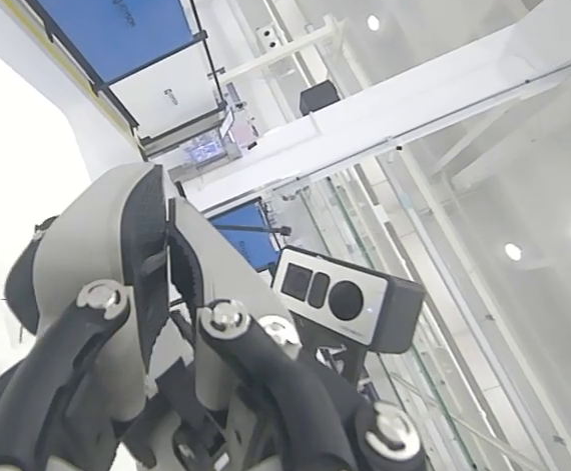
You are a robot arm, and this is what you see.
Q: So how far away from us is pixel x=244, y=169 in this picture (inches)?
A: 145.2 in
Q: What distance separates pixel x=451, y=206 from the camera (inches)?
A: 202.1 in
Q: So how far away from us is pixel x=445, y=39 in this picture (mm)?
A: 4046 mm
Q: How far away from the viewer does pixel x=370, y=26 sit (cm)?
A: 473.6 cm
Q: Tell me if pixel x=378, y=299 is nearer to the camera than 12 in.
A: yep
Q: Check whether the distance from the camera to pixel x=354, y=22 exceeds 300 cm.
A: yep
